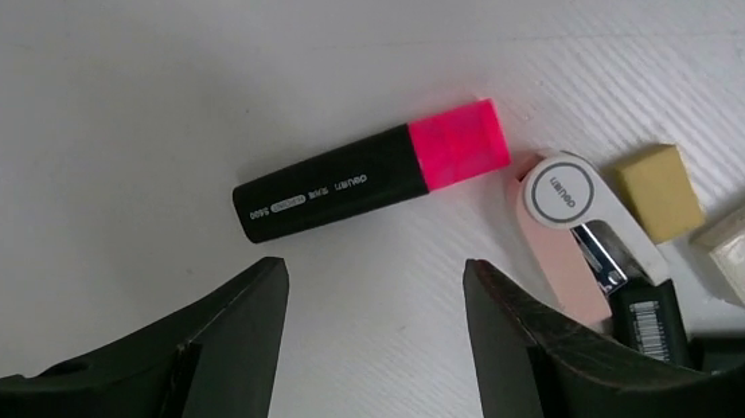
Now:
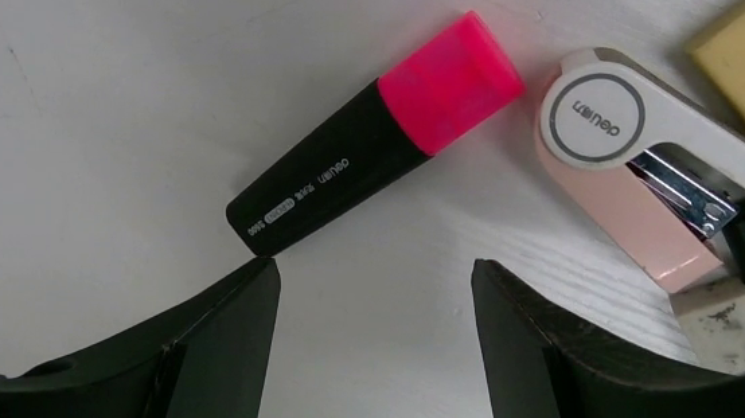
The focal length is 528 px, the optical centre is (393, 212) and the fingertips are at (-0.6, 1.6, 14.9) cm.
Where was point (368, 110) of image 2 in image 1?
[395, 144]
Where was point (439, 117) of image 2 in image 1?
[447, 164]
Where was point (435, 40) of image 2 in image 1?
[459, 109]
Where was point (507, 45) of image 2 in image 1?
[501, 130]
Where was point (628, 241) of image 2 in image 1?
[558, 285]
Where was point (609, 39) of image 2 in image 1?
[568, 148]
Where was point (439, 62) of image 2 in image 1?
[460, 125]
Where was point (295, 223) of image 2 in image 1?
[296, 218]
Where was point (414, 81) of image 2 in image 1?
[437, 133]
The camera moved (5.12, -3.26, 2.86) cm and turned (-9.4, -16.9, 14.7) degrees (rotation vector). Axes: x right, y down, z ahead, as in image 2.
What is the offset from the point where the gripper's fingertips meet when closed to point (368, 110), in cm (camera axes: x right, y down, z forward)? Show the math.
Same point in image 1: (395, 144)
Lens distortion: small
Without the rotation = (395, 144) rotated by (9.4, 16.9, -14.7) degrees = (526, 30)
Disparity in x = 526 - 368 = 158 px
Pixels from centre = 526 - 393 = 133 px
Depth = (focal length · move right - pixels from centre · move ahead) / disparity = (528 · 5.12 - 133 · 2.86) / 158 = (2703.36 - 380.38) / 158 = 2322.98 / 158 = 14.7 cm
Right of the camera = (x - centre x) · depth / focal length = (368 - 393) · 14.7 / 528 = -0.7 cm
Down from the camera = (y - centre y) · depth / focal length = (110 - 212) · 14.7 / 528 = -2.8 cm
From the fingertips = (right, down, depth) - fingertips = (-0.7, -2.8, 14.7) - (-0.6, 1.6, 14.9) = (-0.1, -4.4, -0.2) cm
Between the fingers? no
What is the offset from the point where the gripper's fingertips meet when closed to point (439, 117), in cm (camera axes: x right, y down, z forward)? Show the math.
Same point in image 1: (447, 164)
Lens distortion: small
Without the rotation = (447, 164) rotated by (9.4, 16.9, -14.7) degrees = (589, 33)
Disparity in x = 589 - 439 = 150 px
Pixels from centre = 589 - 393 = 196 px
Depth = (focal length · move right - pixels from centre · move ahead) / disparity = (528 · 5.12 - 196 · 2.86) / 150 = (2703.36 - 560.56) / 150 = 2142.8 / 150 = 14.3 cm
Right of the camera = (x - centre x) · depth / focal length = (439 - 393) · 14.3 / 528 = 1.2 cm
Down from the camera = (y - centre y) · depth / focal length = (117 - 212) · 14.3 / 528 = -2.6 cm
From the fingertips = (right, down, depth) - fingertips = (1.2, -2.6, 14.3) - (-0.6, 1.6, 14.9) = (1.8, -4.2, -0.6) cm
Between the fingers? no
